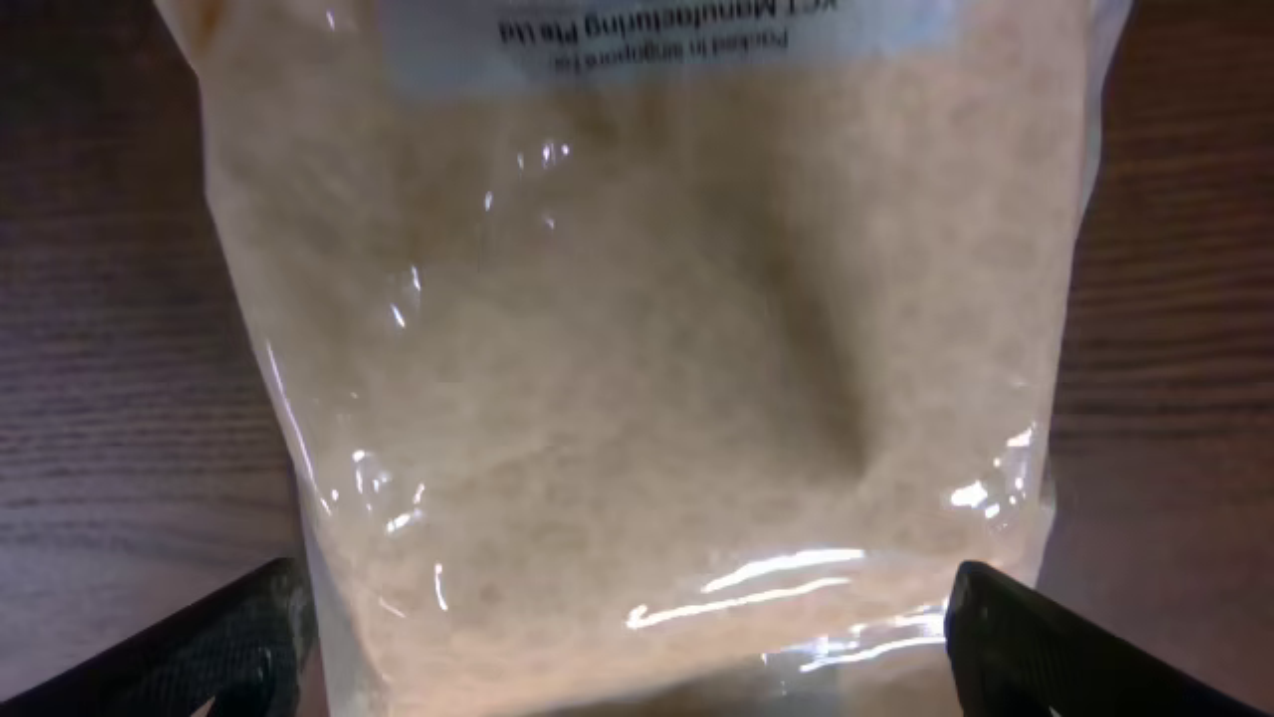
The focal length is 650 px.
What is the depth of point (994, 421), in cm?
11.0
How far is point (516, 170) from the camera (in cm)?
8.9
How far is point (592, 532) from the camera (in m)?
0.110
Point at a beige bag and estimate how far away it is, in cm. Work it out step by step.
Location: (651, 291)
Endpoints: (259, 358), (1056, 358)
Span in the image = 1056 - 259 = 797 px
True span ≈ 12.6 cm
Distance = focal length * true span / span in the image = 650 * 12.6 / 797 = 10.3 cm
